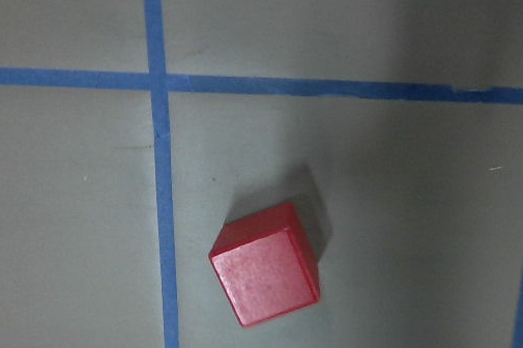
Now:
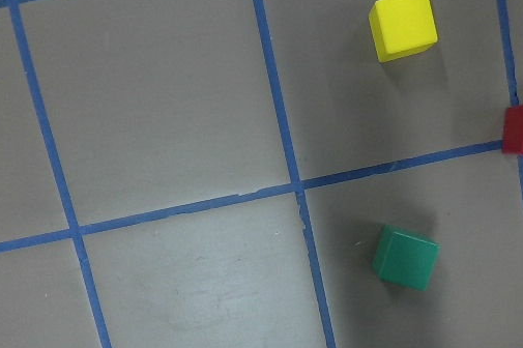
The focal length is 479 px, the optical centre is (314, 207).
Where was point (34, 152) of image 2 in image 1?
out of view
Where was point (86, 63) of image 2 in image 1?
out of view
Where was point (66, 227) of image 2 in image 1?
[144, 70]
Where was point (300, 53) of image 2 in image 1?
out of view
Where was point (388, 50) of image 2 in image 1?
out of view
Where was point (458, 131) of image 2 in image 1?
out of view
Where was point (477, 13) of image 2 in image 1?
out of view
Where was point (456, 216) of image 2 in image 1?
out of view
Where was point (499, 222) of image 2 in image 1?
out of view
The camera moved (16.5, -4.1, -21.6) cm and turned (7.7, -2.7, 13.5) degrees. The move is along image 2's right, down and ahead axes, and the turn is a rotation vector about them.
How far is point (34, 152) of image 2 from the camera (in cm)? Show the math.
Match in image 1: out of view, so can't triangulate
Estimated depth ≈ 49.7 cm
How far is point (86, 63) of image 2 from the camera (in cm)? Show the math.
Match in image 1: out of view, so can't triangulate
Estimated depth ≈ 48.7 cm
